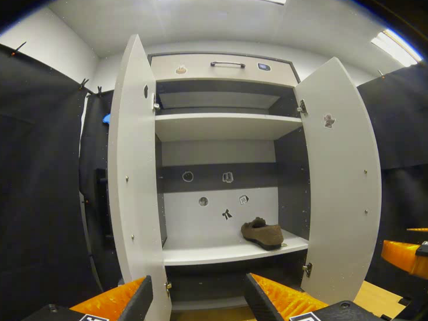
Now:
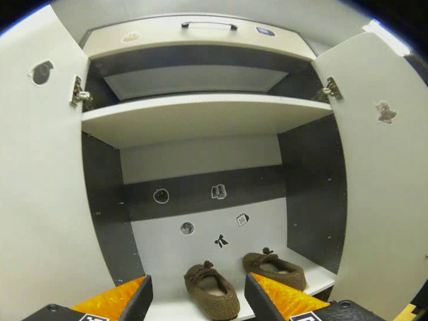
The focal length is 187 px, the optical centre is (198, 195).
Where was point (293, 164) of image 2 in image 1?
[283, 162]
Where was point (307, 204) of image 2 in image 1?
[289, 189]
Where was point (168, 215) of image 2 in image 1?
[190, 190]
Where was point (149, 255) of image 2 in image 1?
[174, 218]
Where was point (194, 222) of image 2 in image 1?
[209, 197]
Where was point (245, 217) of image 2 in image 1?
[245, 198]
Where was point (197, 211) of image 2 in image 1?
[212, 190]
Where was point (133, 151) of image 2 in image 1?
[172, 144]
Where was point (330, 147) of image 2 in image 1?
[301, 148]
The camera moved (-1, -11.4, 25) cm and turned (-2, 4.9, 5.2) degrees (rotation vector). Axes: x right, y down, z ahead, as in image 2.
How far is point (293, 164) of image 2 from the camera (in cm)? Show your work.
Same point in image 1: (283, 162)
Lens distortion: too large to triangulate
Depth ≈ 51.4 cm
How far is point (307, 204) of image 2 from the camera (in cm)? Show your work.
Same point in image 1: (289, 189)
Lens distortion: too large to triangulate
Depth ≈ 47.5 cm
